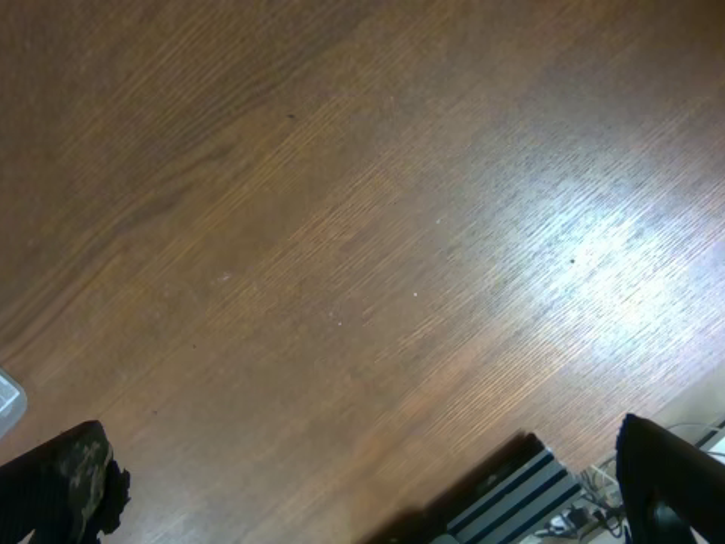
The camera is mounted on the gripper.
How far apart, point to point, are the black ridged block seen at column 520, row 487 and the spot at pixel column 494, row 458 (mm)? Roughly 28 millimeters.
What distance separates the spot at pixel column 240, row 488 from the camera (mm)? I'd estimate 389 millimeters.
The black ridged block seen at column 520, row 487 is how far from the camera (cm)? I'd estimate 39.8 centimeters.
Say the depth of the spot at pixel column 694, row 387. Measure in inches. It's 16.3 inches away.
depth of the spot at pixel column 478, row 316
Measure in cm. The camera is 37.0 centimeters from the spot at pixel column 478, row 316.
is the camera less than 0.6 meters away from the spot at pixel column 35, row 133 Yep.
